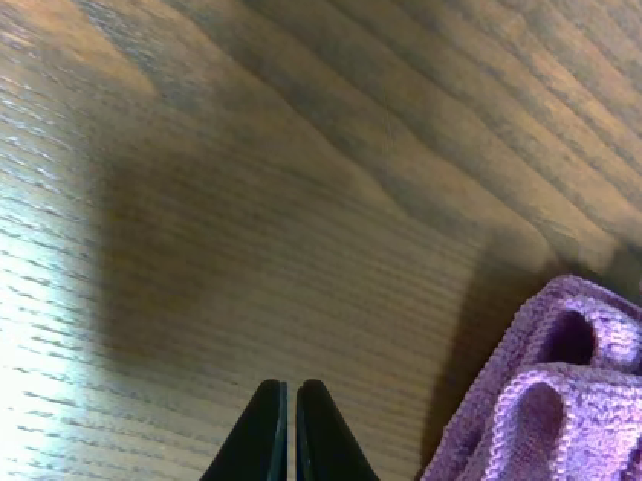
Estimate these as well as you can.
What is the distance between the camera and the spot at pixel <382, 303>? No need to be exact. 15cm
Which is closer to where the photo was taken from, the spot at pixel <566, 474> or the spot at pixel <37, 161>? the spot at pixel <37, 161>
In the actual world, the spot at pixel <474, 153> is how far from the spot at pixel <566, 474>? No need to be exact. 9cm
